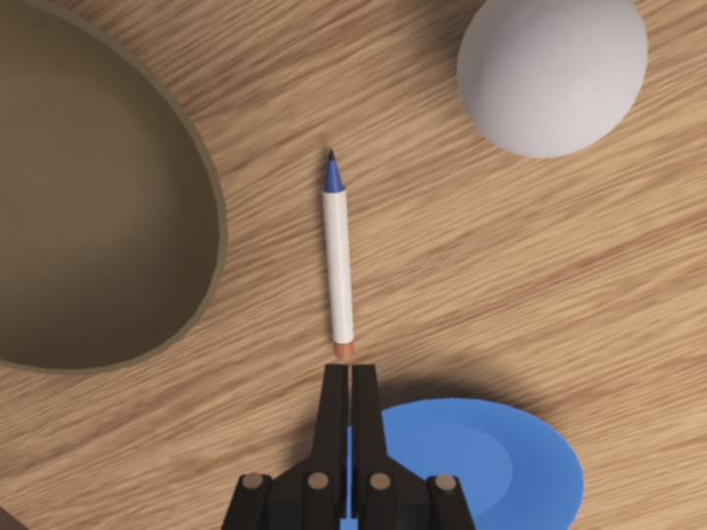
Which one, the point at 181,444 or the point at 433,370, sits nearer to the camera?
the point at 433,370

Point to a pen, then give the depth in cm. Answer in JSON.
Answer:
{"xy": [338, 260], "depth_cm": 23.2}

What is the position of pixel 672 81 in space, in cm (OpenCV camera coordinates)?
(11.9, -6.8, 20.6)

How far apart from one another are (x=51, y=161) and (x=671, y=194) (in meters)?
0.25

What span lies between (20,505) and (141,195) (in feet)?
0.74

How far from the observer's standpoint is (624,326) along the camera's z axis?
260mm

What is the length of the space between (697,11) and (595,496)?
0.26m

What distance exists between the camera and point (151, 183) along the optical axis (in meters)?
0.22

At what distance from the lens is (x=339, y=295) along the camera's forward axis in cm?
24.1

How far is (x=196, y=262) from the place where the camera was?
218 mm

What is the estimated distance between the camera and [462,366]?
0.27 m

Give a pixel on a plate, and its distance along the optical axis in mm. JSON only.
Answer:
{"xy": [487, 460], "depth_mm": 298}

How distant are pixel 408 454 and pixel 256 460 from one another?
8.4 cm

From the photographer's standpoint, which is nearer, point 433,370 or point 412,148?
point 412,148

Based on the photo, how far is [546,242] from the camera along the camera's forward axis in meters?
0.24

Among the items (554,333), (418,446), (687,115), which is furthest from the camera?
(418,446)

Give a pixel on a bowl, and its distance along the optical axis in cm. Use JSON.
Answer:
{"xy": [97, 201], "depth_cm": 22.5}

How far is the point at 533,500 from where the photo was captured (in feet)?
0.99

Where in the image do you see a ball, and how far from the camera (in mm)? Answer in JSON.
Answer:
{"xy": [551, 72], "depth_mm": 151}

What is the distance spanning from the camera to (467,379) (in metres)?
0.28

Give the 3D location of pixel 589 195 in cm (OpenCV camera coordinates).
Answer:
(9.7, -2.9, 22.8)
